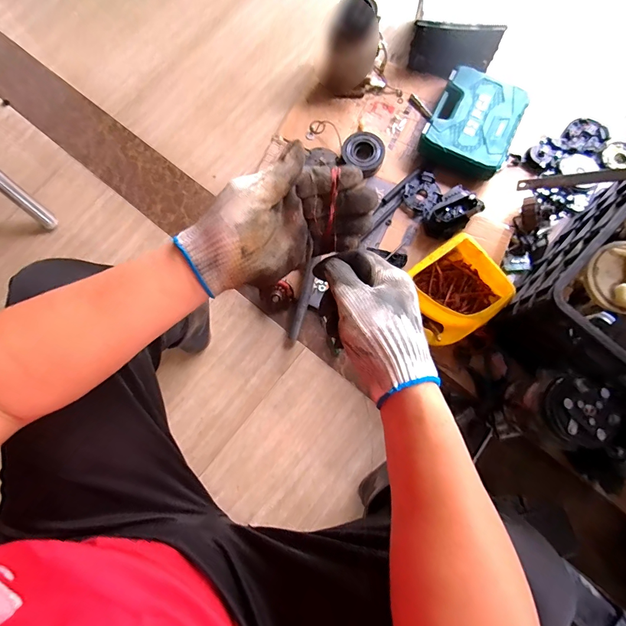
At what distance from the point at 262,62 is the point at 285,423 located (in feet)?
3.24

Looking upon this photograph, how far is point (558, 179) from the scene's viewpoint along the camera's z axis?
0.70 m

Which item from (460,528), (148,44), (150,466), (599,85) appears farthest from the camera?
(148,44)

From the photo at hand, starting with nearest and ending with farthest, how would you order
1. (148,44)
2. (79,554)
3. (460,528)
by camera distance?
(460,528), (79,554), (148,44)

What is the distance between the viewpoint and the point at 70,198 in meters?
0.95

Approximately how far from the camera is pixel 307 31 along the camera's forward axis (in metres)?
1.04

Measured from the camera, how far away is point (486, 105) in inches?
34.73

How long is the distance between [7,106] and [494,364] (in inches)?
58.00

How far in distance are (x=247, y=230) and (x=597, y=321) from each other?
82.6cm

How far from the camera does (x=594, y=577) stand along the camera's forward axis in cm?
78.9

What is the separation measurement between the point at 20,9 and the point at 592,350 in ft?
5.89

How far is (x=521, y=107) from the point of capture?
885 millimetres

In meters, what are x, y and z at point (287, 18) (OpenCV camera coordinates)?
(-0.075, -0.865, 1.067)

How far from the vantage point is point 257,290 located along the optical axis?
0.84 meters

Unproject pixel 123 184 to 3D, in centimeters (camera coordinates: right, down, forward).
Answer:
(-49.6, -33.6, 95.3)

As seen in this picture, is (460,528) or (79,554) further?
(79,554)

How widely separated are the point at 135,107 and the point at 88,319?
0.98 metres

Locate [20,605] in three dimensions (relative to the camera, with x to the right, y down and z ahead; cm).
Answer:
(-16.7, 16.7, 20.8)

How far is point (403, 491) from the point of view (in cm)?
26.8

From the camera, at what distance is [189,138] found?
987 mm

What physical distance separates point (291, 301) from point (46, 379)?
0.58 m

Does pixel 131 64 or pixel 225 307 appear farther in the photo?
pixel 131 64

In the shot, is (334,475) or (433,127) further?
(433,127)
